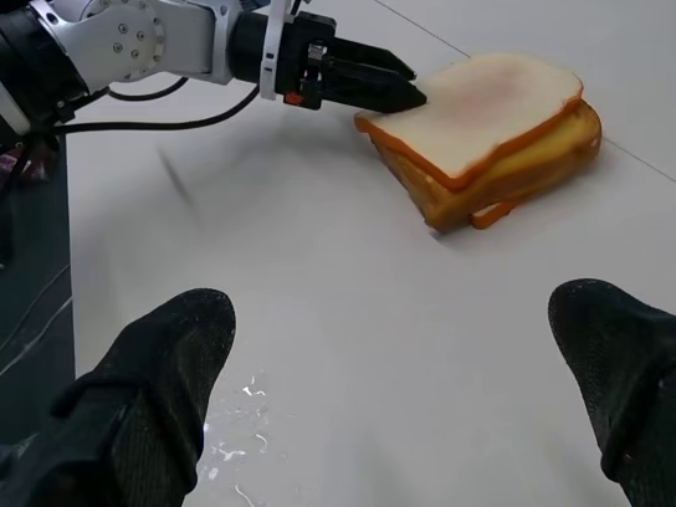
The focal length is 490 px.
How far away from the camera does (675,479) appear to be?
0.06 metres

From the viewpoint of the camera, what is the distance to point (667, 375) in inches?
2.63

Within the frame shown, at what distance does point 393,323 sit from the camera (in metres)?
0.27

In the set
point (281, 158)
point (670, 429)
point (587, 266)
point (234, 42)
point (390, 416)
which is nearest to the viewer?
point (670, 429)

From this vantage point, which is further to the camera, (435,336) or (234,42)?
(234,42)

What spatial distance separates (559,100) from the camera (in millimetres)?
317

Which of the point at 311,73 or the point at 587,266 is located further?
the point at 311,73

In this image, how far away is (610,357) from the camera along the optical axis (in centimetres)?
8.0

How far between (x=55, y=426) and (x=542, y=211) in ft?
0.98

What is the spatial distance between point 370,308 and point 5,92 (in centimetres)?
24.4

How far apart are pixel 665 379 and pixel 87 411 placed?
0.08m

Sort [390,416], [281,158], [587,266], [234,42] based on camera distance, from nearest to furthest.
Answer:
[390,416] → [587,266] → [234,42] → [281,158]

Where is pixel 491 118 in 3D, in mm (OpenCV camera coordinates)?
(100, -87, 319)

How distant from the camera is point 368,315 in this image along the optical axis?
10.75 inches

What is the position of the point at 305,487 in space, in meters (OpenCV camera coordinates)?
(-0.015, 0.105, 0.216)

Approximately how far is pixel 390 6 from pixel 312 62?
0.939ft

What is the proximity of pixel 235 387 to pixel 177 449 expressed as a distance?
0.19 meters

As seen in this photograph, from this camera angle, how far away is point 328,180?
1.180ft

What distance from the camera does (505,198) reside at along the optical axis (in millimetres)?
302

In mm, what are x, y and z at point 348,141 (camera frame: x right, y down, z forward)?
(8, -88, 388)

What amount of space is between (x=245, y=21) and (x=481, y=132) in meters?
0.17

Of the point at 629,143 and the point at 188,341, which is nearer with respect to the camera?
the point at 188,341

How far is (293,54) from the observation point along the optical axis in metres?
0.33
